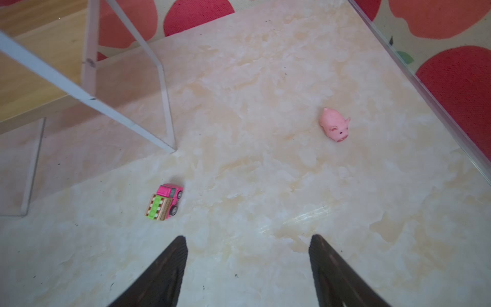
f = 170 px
**Question:** The pink pig gets reached by a sideways scan starting at the image centre if the scan goes which way, right or left?
[a] left [b] right
**Answer:** [b]

**Question:** If someone blew on the pink pig from the side facing away from the middle of the photo, which way would it drift in the image, right or left?
[a] left [b] right
**Answer:** [a]

**Question:** Which side should I shove the pink car from, right or left, so it slides out of the frame across the more distant side edge?
[a] left [b] right
**Answer:** [a]

**Question:** If this photo were flipped upside down, would the pink car appear above the pink pig?
[a] no [b] yes
**Answer:** [b]

